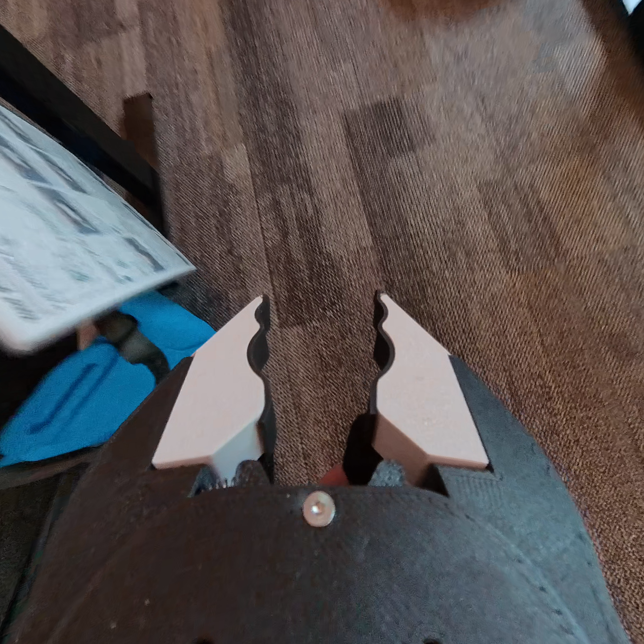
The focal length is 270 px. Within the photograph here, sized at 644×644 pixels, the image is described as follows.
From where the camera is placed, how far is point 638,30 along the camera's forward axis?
587 millimetres

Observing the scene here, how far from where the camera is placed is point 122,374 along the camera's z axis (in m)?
0.422

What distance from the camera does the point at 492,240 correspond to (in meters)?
0.588

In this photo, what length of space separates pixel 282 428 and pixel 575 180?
2.724ft

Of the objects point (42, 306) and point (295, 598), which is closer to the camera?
point (295, 598)

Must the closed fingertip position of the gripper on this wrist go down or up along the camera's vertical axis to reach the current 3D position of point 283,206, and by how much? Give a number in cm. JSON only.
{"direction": "up", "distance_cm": 27.1}

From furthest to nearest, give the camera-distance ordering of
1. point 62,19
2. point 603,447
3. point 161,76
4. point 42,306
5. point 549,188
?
point 62,19, point 161,76, point 549,188, point 603,447, point 42,306

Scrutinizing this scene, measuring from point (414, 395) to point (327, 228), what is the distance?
0.617 m

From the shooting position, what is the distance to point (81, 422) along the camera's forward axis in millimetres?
401

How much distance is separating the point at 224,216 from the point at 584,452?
91.9 cm

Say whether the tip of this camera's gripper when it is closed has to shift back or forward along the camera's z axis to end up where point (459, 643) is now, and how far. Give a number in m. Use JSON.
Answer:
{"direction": "back", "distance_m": 0.116}

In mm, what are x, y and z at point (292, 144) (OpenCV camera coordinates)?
(-76, -452, 689)

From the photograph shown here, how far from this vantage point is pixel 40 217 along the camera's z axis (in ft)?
1.051

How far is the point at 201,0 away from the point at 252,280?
0.875m

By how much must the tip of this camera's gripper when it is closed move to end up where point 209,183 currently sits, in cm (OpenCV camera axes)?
(-29.3, -34.6, 55.2)

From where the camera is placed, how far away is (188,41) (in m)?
0.778

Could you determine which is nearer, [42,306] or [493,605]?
[493,605]

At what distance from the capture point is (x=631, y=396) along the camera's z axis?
0.511 meters

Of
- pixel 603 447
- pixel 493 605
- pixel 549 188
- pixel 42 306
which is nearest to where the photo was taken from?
pixel 493 605

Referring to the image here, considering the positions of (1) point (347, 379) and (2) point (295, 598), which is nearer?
(2) point (295, 598)

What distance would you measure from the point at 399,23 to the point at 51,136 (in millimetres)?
840

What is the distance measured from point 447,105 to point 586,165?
13.05 inches

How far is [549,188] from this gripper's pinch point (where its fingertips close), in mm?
711

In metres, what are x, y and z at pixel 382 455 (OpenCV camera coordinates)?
(0.017, 0.037, 0.076)

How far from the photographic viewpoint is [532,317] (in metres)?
0.554

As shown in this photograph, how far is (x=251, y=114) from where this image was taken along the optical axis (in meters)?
0.717

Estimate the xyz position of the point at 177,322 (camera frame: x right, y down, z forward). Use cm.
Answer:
(-24.5, 0.0, 45.8)
